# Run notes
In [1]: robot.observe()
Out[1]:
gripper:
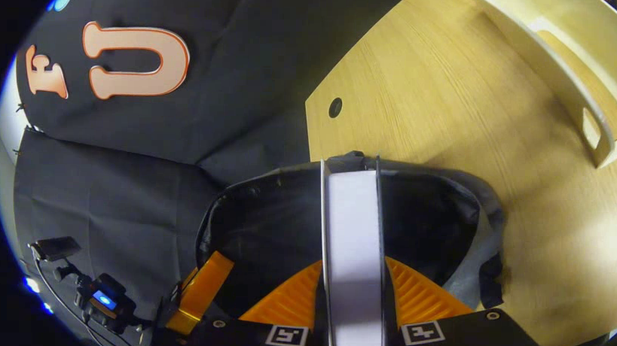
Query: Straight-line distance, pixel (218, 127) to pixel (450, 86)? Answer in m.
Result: 0.699
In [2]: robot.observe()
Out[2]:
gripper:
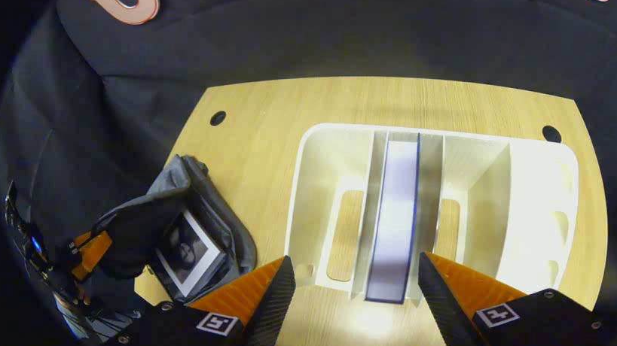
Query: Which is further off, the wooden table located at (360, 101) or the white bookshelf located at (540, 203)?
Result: wooden table
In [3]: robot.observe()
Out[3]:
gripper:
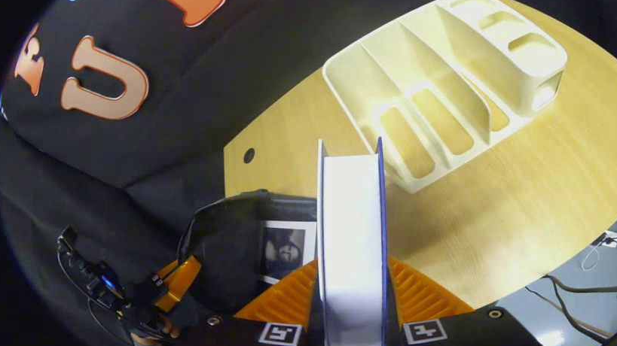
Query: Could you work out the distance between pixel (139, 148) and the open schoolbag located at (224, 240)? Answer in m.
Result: 0.579
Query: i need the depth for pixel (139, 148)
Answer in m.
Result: 0.712
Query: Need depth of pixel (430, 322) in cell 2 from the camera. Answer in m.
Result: 0.275
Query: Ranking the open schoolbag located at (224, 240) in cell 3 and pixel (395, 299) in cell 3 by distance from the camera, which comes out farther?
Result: open schoolbag located at (224, 240) in cell 3
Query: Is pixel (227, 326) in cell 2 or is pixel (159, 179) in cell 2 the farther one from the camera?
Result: pixel (159, 179) in cell 2
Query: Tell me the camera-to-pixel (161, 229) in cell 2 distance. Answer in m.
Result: 0.448
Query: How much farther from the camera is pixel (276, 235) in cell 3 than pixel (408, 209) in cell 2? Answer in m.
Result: 0.314
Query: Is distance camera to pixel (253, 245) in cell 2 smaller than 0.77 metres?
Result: yep
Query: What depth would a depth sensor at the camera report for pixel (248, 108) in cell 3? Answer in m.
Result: 0.756
